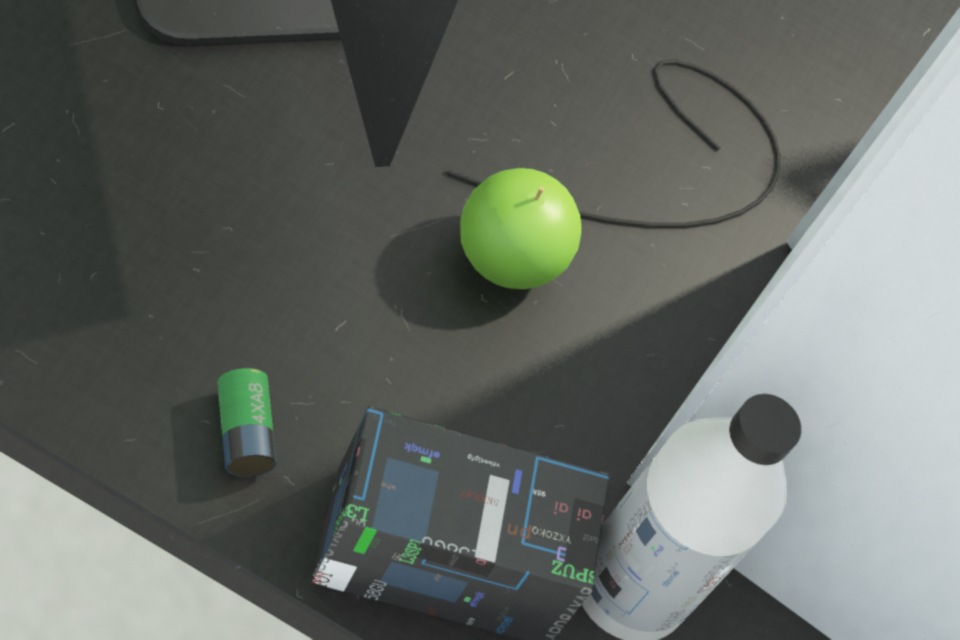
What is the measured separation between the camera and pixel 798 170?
125.9 centimetres

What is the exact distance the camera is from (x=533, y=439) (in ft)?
3.66

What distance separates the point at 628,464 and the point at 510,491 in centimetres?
13.3

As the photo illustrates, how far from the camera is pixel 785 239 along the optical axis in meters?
1.23

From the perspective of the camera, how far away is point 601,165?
122.0cm

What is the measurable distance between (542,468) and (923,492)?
7.29 inches

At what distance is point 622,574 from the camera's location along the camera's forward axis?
1.02 m

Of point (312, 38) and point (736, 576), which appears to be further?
point (312, 38)

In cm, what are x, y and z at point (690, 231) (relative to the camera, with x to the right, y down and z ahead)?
(12.4, -5.2, 121.3)

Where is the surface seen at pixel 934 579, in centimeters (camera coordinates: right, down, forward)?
(22.5, 12.9, 101.6)

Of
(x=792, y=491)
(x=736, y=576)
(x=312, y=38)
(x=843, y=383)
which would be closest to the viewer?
(x=843, y=383)

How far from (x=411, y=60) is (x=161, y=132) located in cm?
21.9

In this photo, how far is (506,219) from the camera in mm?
1111

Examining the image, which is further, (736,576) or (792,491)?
(736,576)

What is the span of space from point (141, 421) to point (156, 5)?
26.3 centimetres

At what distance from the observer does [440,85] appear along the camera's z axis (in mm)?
1218

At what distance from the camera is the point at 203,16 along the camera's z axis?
46.61 inches
